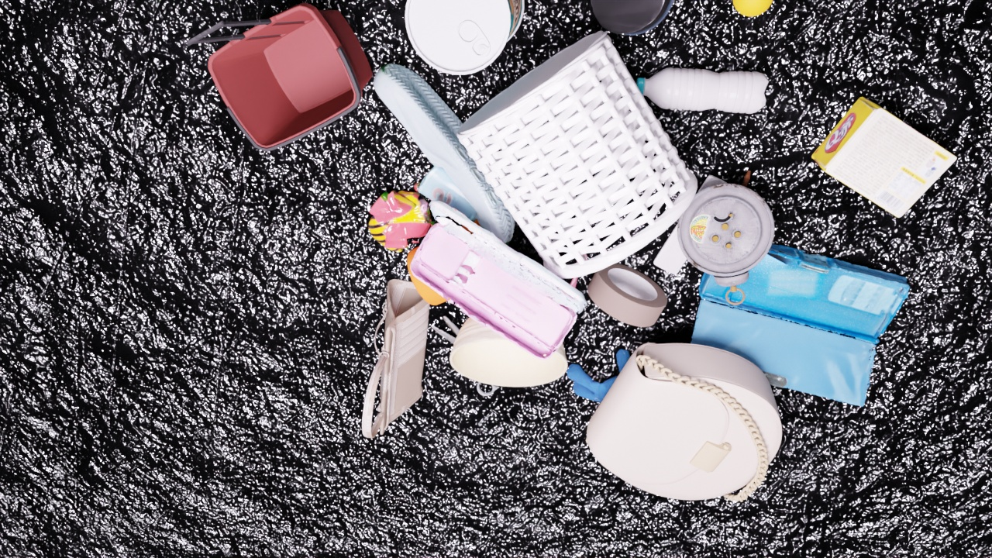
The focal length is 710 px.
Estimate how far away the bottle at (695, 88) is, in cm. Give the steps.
Edge pixels: (637, 84), (766, 90)
Actual span across the view ≈ 14.1 cm
Span in pixels = √((766 - 637)² + (90 - 84)²) = 129 px
Depth = focal length · actual span / span in pixels = 710 · 14.1 / 129 = 77.6 cm
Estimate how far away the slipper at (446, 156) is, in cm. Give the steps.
Edge pixels: (385, 65), (512, 234)
Actual span across the view ≈ 24.6 cm
Span in pixels = √((512 - 385)² + (234 - 65)²) = 211 px
Depth = focal length · actual span / span in pixels = 710 · 24.6 / 211 = 82.8 cm
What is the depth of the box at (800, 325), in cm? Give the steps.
Edge pixels: (698, 287), (882, 334)
Actual span across the view ≈ 23.6 cm
Span in pixels = √((882 - 698)² + (334 - 287)²) = 190 px
Depth = focal length · actual span / span in pixels = 710 · 23.6 / 190 = 88.2 cm
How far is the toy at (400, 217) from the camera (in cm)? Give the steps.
Edge pixels: (368, 221), (432, 221)
Actual span across the view ≈ 8.0 cm
Span in pixels = 432 - 368 = 64 px
Depth = focal length · actual span / span in pixels = 710 · 8.0 / 64 = 88.8 cm
